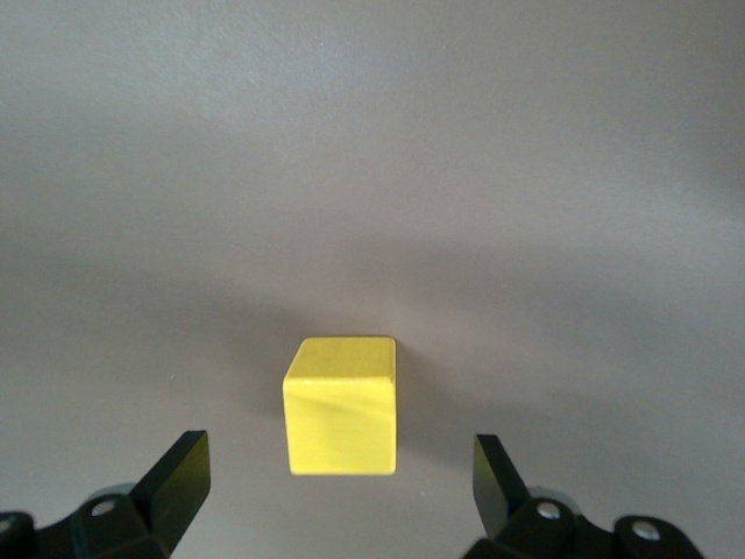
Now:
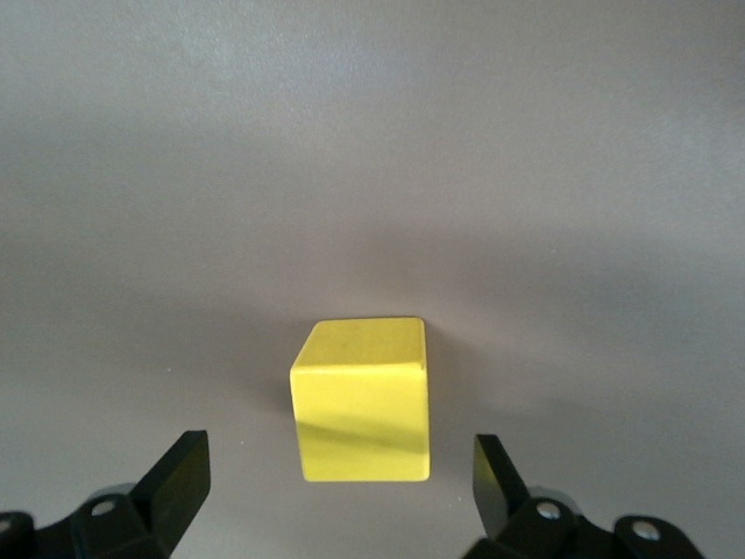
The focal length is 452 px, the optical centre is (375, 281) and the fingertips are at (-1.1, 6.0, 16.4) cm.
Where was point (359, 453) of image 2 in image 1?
[338, 451]
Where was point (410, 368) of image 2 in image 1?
[381, 381]
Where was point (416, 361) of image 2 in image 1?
[386, 375]
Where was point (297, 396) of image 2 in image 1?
[288, 403]
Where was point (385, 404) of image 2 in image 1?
[361, 411]
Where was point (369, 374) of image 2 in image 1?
[348, 385]
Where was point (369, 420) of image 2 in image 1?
[347, 424]
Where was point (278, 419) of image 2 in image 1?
[269, 420]
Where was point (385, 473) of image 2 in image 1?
[359, 467]
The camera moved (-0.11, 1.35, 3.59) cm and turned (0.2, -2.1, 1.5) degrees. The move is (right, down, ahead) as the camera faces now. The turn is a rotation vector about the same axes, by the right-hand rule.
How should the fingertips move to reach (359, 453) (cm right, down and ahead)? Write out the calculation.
Same point in image 1: (338, 451)
Lens distortion: small
With the camera's turn undone = (338, 451) rotated by (-0.2, 2.1, -1.5) degrees = (359, 453)
Parallax in x = 359 - 359 = 0 px, too small to triangulate
Estimated depth: about 16.6 cm
Right of the camera = (x - centre x) * depth / focal length = (359 - 375) * 16.6 / 452 = -0.6 cm
Down from the camera = (y - centre y) * depth / focal length = (453 - 281) * 16.6 / 452 = 6.3 cm
Offset = (right, down, depth) - fingertips = (-0.6, 6.3, 16.6) - (-1.1, 6.0, 16.4) = (0.5, 0.3, 0.2) cm
Would closing now pinch that exact spot? yes
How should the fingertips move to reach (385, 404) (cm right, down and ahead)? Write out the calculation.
Same point in image 1: (361, 411)
Lens distortion: small
With the camera's turn undone = (361, 411) rotated by (-0.2, 2.1, -1.5) degrees = (381, 413)
Parallax in y = 413 - 404 = 9 px, too small to triangulate
Estimated depth: about 16.0 cm
Right of the camera = (x - centre x) * depth / focal length = (385 - 375) * 16.0 / 452 = 0.4 cm
Down from the camera = (y - centre y) * depth / focal length = (404 - 281) * 16.0 / 452 = 4.4 cm
Offset = (right, down, depth) - fingertips = (0.4, 4.4, 16.0) - (-1.1, 6.0, 16.4) = (1.5, -1.6, -0.4) cm
Would closing now pinch that exact spot? maybe
